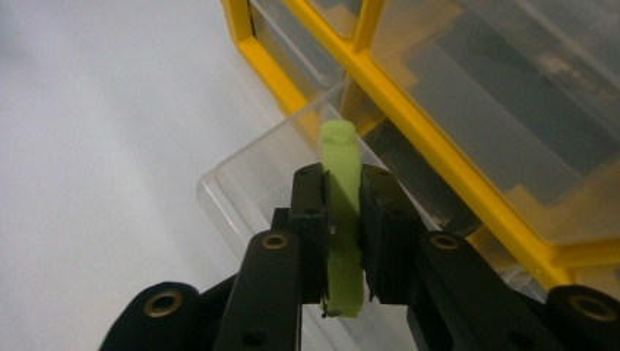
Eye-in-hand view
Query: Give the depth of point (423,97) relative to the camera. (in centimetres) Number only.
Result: 13.6
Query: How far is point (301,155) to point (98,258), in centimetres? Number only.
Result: 18.2
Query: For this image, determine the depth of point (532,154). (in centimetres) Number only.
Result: 10.6
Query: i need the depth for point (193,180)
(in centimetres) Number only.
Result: 25.3
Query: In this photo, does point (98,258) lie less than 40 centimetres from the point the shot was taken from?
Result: Yes
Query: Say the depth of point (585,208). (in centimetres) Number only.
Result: 10.0
